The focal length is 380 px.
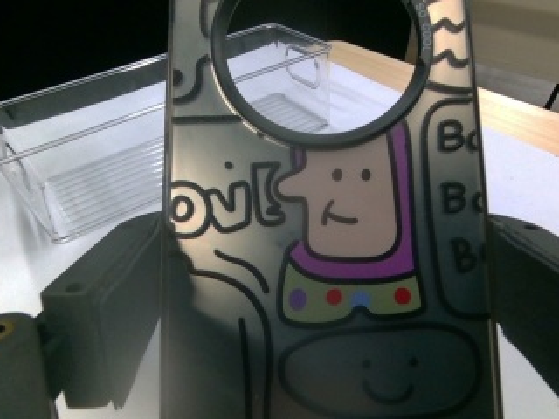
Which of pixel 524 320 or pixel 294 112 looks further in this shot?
pixel 294 112

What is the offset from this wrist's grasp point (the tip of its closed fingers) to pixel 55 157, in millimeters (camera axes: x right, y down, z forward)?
(-153, -39, 129)

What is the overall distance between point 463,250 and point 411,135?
0.027m

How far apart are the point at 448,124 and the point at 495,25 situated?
1550mm

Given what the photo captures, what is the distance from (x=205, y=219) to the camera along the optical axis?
3.16 inches

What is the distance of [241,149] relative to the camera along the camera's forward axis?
0.263 ft

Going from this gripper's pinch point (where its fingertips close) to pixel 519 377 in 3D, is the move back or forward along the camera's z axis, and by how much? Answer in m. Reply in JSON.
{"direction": "forward", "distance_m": 0.058}

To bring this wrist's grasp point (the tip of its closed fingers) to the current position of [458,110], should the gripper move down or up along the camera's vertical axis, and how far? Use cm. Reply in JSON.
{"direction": "up", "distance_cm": 2.8}

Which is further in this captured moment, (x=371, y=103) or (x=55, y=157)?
(x=371, y=103)

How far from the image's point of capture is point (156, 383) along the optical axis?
0.620ft

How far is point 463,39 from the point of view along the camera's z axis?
8.4 cm

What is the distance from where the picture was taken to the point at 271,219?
79 millimetres

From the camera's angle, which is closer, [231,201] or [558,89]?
[231,201]

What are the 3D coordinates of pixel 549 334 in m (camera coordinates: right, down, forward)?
(0.053, 0.024, 0.072)

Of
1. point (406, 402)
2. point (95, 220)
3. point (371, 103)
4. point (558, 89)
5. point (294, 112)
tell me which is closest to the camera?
point (406, 402)

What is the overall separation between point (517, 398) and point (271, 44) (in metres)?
0.329

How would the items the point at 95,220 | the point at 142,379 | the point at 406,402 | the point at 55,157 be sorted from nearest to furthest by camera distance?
the point at 406,402 → the point at 142,379 → the point at 55,157 → the point at 95,220

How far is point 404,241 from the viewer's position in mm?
78

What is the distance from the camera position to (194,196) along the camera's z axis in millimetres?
80

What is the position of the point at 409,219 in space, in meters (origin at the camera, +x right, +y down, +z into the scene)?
(0.027, 0.002, 0.078)

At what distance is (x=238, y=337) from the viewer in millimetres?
79

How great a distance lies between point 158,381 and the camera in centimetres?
18.9

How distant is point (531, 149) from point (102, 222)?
336 millimetres

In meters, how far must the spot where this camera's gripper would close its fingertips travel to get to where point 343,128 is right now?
0.252

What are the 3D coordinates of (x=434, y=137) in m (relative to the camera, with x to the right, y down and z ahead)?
(0.033, -0.015, 0.080)

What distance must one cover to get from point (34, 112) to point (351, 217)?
12.31 inches

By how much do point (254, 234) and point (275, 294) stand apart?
0.043 ft
